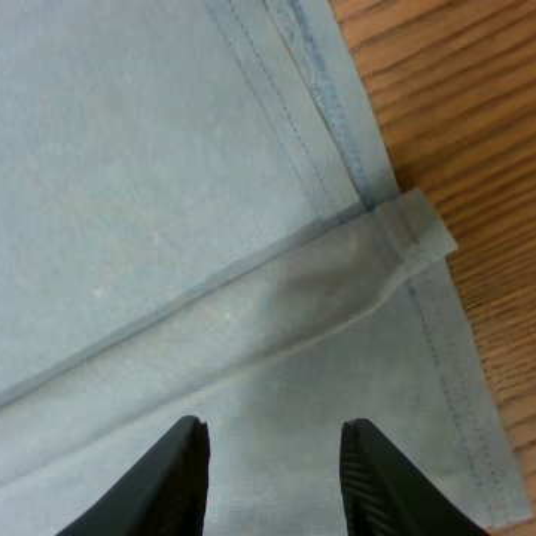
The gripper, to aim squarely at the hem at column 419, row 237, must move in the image up.
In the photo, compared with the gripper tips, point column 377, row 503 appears lower.
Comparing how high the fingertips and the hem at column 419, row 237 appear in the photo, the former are lower.
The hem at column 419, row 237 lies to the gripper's right.
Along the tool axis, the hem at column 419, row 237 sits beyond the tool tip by 7.9 cm.
